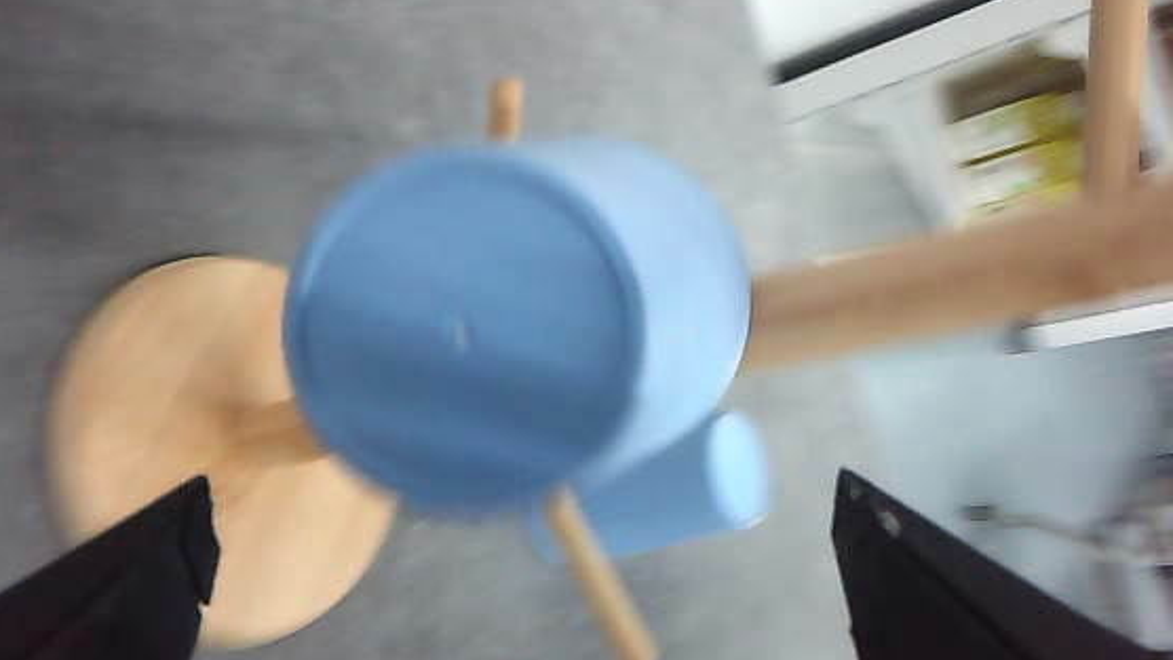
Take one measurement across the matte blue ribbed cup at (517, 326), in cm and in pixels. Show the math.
Physical size ~ 5.4 cm
Edge pixels: (506, 145), (528, 501)
Size in pixels = sqrt((528 - 506)**2 + (501 - 145)**2) = 357 px
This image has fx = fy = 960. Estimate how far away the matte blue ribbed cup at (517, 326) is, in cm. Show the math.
Distance from the camera = focal length * physical size / size in pixels = 960 * 5.4 / 357 = 14.5 cm
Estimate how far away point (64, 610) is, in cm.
9.1
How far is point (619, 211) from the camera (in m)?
0.14
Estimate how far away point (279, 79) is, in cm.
45.4
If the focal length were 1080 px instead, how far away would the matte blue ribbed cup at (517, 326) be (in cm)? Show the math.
Distance from the camera = focal length * physical size / size in pixels = 1080 * 5.4 / 357 = 16.3 cm
